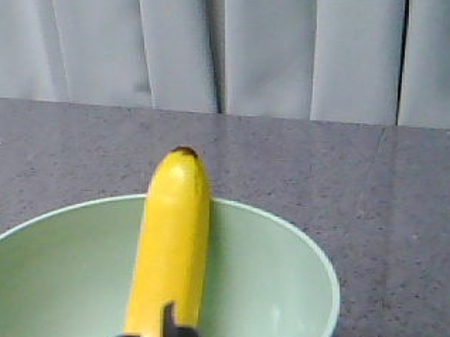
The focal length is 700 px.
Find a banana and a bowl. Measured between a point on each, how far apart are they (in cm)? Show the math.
Banana: at (169, 273), depth ≈ 38.0 cm
Bowl: at (27, 317), depth ≈ 40.8 cm
Gap in the image plane ≈ 8.7 cm
Depth gap = 40.8 − 38.0 = 2.8 cm
Straight-line distance = √(gap in the image plane² + depth gap²) = √(8.7² + 2.8²) = 9.1 cm
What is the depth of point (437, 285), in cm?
48.7
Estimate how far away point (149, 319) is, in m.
0.37
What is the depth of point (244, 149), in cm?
72.5
